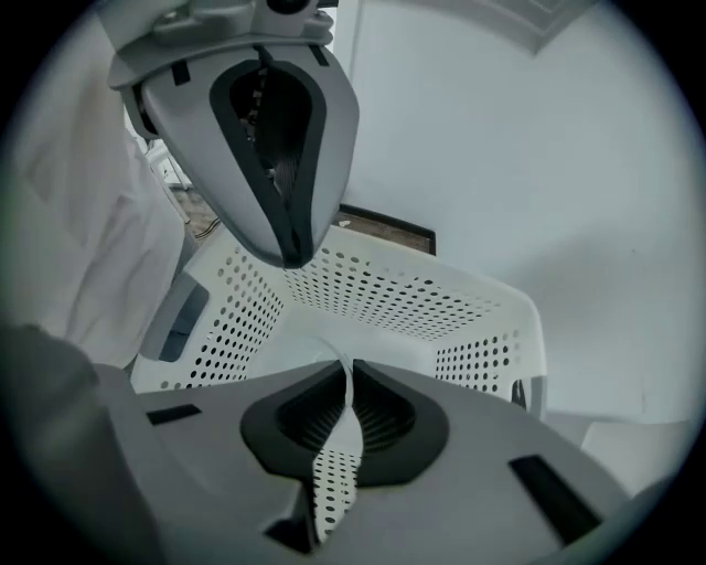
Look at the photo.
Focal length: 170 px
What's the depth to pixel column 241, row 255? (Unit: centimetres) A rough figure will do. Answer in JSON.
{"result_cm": 17}
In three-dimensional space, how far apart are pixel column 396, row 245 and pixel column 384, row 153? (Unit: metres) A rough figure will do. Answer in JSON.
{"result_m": 1.07}
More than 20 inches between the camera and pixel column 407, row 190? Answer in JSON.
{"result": true}
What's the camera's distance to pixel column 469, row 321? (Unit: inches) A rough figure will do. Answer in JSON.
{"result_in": 8}
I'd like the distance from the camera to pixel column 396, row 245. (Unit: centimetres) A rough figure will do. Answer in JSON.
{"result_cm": 14}
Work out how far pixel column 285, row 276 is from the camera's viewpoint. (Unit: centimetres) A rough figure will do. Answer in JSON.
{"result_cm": 24}
